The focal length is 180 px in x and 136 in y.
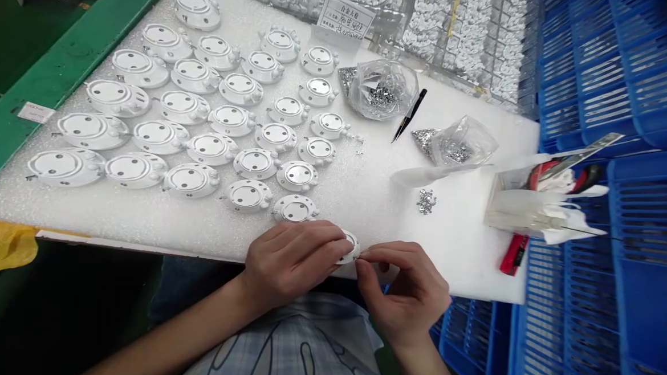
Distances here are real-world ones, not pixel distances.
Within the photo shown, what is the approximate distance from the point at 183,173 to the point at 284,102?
13.6 centimetres

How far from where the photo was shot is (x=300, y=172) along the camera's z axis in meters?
0.183

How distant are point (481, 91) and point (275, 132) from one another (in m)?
0.347

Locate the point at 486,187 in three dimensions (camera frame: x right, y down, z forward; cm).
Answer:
(22.4, 0.0, 28.1)

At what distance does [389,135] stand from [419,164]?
0.065 metres

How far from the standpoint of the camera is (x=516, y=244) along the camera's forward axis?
0.886 feet

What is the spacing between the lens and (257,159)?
0.172m

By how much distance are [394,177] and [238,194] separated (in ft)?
0.591

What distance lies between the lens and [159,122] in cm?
15.5

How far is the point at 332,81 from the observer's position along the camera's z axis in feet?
0.759

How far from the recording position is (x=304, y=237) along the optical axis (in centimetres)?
13.1

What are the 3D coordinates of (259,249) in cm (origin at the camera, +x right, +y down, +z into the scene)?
(-6.2, 6.8, 14.7)

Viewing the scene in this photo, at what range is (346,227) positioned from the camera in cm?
20.7

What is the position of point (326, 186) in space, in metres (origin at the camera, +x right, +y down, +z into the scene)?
(-0.008, -0.001, 0.207)

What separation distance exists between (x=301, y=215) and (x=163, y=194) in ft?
0.428

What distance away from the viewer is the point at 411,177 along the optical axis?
20.3 centimetres

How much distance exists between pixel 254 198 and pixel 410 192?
187 mm

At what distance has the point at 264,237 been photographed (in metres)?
0.154
